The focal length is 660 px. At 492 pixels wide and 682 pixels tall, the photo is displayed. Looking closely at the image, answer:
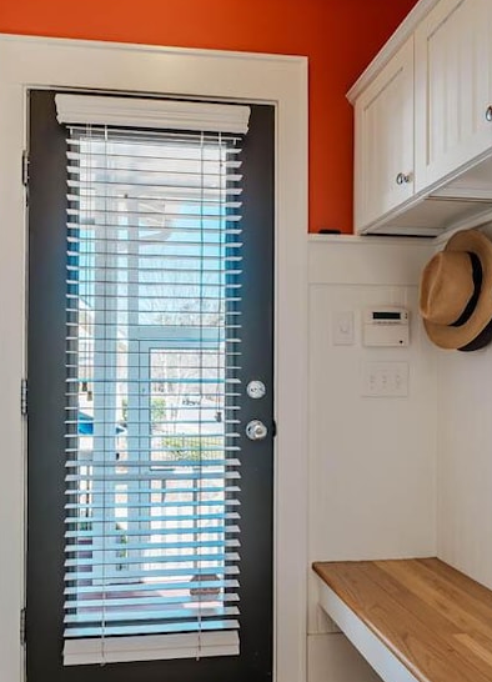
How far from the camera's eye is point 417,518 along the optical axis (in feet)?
8.14

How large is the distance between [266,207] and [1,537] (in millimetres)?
1482

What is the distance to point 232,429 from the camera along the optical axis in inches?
92.9

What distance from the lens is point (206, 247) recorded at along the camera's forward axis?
235 centimetres

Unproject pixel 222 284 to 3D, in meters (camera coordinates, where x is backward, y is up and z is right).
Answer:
(-2.36, 0.20, -0.08)

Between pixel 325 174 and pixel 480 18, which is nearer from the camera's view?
pixel 480 18

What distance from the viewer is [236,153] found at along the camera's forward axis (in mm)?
2406

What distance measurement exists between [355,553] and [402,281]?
40.5 inches

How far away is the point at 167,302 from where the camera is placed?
2306 millimetres

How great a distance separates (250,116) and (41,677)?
2112 mm

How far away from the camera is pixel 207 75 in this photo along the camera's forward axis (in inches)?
93.7

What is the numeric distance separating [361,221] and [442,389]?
69 centimetres

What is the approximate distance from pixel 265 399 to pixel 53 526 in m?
0.87

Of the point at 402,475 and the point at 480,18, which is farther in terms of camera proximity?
the point at 402,475

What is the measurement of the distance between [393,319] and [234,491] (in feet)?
2.86

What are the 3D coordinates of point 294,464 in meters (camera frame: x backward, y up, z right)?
(-2.38, -0.45, 0.17)

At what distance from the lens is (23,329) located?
7.24 feet

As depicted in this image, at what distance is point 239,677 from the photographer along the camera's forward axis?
91.3 inches

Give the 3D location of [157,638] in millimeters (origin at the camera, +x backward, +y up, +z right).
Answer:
(-2244, -1047, -309)

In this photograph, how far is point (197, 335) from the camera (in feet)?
7.64
